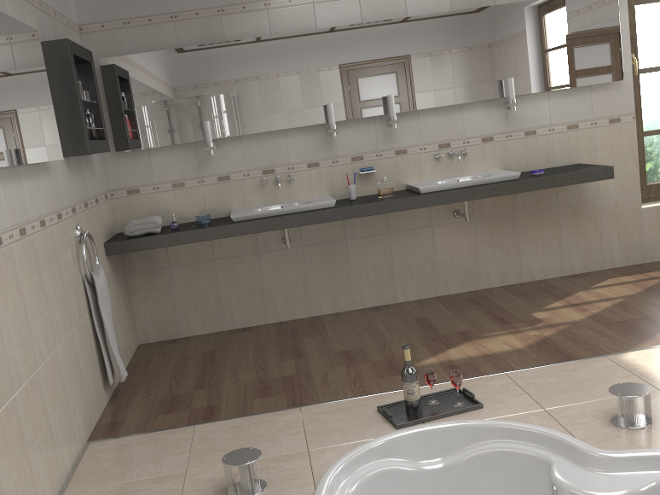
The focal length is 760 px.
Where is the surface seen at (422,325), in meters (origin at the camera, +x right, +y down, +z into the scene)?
(0.57, 0.48, 4.66)

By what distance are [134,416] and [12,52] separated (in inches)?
71.1

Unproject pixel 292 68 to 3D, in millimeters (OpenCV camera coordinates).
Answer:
(-241, -1159, 4922)

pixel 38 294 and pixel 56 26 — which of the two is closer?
pixel 38 294

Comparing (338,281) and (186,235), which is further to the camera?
(338,281)

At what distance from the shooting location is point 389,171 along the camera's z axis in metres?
5.17

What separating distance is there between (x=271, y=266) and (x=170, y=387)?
130 cm

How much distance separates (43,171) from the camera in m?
3.51

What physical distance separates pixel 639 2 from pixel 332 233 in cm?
270

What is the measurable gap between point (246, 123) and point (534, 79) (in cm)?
194

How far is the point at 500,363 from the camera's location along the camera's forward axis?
12.5 ft

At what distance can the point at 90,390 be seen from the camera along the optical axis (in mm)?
3723

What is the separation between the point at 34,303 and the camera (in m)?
3.06

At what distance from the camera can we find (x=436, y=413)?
10.7ft

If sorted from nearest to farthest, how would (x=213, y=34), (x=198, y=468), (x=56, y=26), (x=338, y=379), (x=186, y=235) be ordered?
(x=198, y=468)
(x=338, y=379)
(x=56, y=26)
(x=186, y=235)
(x=213, y=34)

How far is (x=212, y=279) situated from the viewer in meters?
5.15

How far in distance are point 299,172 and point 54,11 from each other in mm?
1797

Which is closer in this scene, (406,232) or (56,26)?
(56,26)

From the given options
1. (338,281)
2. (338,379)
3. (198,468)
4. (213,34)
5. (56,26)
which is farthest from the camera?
(338,281)

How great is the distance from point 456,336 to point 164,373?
1716mm

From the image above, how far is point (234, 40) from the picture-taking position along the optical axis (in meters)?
4.86

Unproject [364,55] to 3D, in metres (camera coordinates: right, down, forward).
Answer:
(0.23, -1.25, 4.96)

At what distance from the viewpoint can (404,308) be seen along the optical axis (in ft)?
16.8
